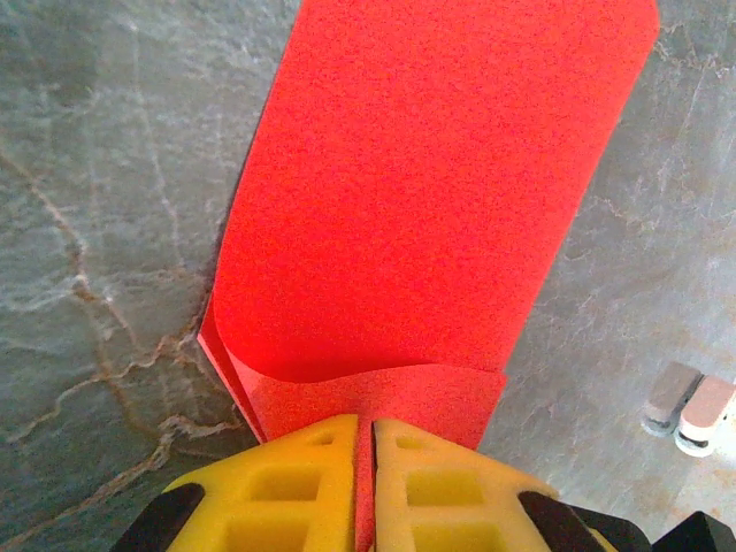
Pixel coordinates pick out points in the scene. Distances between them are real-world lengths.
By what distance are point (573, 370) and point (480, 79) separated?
0.134m

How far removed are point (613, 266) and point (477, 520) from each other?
143 millimetres

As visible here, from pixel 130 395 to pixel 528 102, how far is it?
3.84 inches

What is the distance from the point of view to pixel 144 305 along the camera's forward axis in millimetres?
64

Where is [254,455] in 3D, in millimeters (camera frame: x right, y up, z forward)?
(-18, -30, 75)

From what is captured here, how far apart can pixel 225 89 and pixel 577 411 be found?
7.86 inches

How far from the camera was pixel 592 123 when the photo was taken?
0.122m

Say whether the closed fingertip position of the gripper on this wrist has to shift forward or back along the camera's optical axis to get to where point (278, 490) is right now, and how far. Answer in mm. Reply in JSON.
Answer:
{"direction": "back", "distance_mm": 21}

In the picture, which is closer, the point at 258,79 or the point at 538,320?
the point at 258,79

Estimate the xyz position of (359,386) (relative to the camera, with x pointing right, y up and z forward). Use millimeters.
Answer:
(-1, -23, 94)

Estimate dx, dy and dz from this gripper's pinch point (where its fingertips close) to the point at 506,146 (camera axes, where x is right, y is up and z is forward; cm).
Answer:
(3.1, 6.4, 0.7)

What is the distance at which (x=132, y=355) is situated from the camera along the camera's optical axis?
0.215 ft

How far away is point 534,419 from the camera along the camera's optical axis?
171 millimetres

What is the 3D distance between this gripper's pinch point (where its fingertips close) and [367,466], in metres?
0.006

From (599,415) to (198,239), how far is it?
0.738 feet

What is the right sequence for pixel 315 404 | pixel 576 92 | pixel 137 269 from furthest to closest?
1. pixel 576 92
2. pixel 315 404
3. pixel 137 269

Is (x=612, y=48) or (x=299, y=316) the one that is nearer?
(x=299, y=316)

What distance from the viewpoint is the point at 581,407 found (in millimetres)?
201

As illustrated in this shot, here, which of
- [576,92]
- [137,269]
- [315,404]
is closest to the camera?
[137,269]

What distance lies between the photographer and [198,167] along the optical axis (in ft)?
0.206

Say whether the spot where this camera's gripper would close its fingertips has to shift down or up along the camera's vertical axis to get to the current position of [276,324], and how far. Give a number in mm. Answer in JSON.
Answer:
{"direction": "up", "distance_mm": 26}

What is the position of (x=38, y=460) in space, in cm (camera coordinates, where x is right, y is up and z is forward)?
(-4.5, -2.5, 6.2)

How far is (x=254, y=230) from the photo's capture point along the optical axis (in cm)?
7.1

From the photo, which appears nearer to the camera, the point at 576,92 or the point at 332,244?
the point at 332,244

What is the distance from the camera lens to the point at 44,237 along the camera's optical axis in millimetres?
54

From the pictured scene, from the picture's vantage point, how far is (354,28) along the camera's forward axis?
69 mm

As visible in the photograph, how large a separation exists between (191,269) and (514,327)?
96mm
